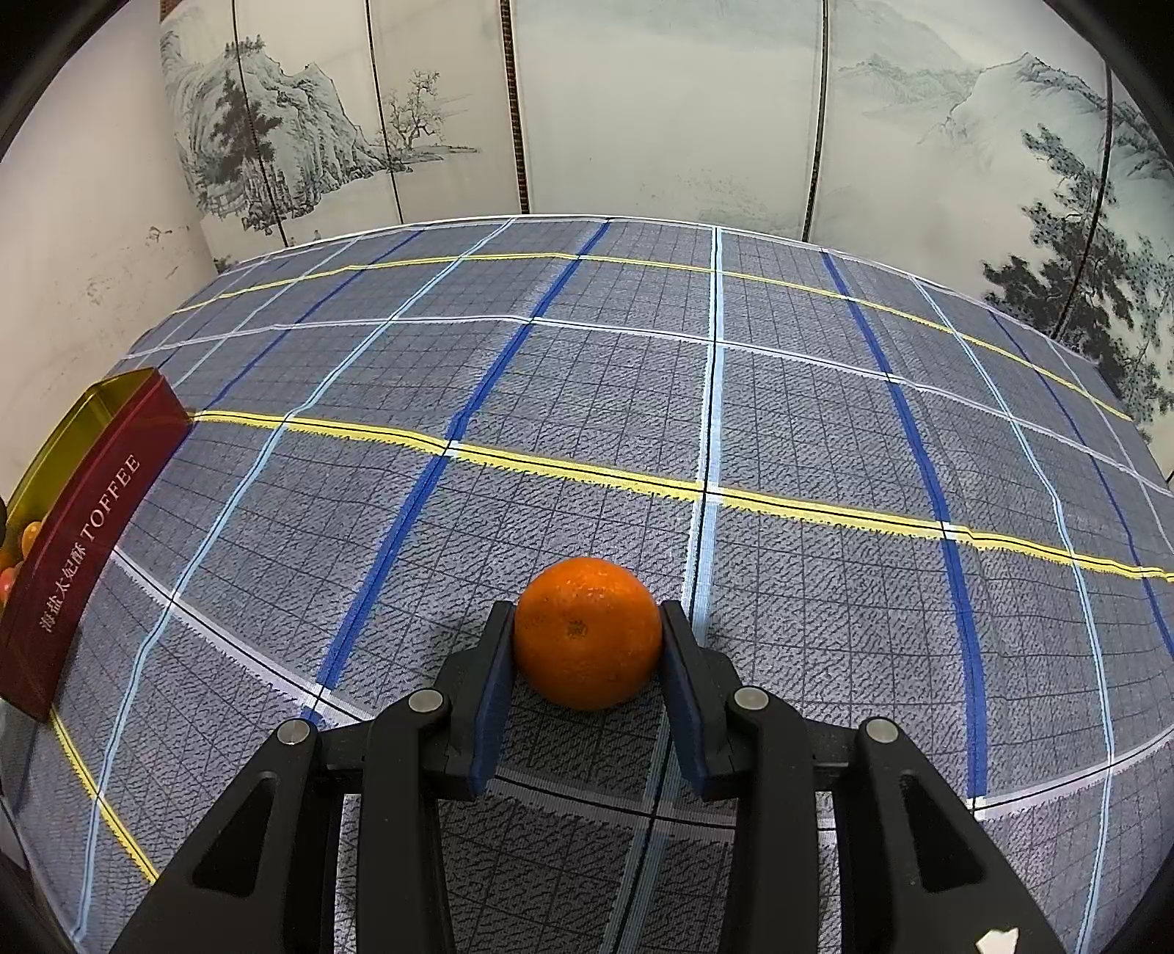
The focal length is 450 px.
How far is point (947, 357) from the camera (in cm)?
22.4
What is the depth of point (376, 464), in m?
0.174
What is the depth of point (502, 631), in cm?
10.1
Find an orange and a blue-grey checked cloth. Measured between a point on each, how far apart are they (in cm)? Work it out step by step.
Orange: pixel (588, 632), depth ~ 9.8 cm
Blue-grey checked cloth: pixel (661, 382), depth ~ 20.1 cm
Offset across the image ~ 9.0 cm
Depth offset = 20.1 - 9.8 = 10.3 cm
Distance = sqrt(offset across the image**2 + depth offset**2) = sqrt(9.0**2 + 10.3**2) = 13.7 cm
